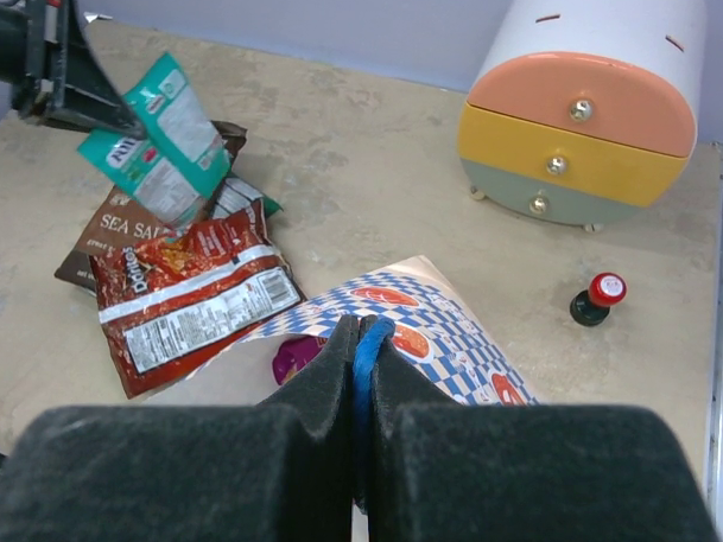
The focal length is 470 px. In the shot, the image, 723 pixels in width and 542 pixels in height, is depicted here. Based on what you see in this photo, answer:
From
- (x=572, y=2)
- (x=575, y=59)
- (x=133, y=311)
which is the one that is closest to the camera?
(x=575, y=59)

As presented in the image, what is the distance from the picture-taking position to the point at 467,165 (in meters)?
0.571

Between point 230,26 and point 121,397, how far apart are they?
2.076ft

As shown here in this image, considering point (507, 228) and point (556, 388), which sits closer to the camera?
point (556, 388)

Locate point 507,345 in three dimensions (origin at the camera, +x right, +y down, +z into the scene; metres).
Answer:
(0.173, 0.088, 0.550)

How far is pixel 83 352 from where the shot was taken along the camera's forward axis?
0.584 meters

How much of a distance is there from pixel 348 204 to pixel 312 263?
0.103 m

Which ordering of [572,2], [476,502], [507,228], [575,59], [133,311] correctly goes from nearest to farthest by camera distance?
[476,502] < [575,59] < [572,2] < [133,311] < [507,228]

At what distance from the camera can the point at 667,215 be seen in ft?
2.005

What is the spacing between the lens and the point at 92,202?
27.16 inches

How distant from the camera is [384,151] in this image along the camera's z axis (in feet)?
2.275

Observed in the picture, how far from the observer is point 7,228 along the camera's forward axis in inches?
26.73

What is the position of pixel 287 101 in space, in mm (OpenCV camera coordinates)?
(-119, -275, 754)

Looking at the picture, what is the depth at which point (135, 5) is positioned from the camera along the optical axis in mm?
842

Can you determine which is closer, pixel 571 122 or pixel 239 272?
pixel 571 122

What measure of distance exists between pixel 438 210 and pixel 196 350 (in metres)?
0.359

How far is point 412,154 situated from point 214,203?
290 mm

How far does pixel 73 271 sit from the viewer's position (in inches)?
23.58

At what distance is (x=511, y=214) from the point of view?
629 mm

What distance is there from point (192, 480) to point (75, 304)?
692 millimetres

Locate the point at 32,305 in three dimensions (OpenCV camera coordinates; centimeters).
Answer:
(-44.1, 4.6, 61.9)

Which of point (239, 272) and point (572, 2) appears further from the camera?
point (239, 272)

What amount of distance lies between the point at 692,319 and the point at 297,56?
70.8 centimetres
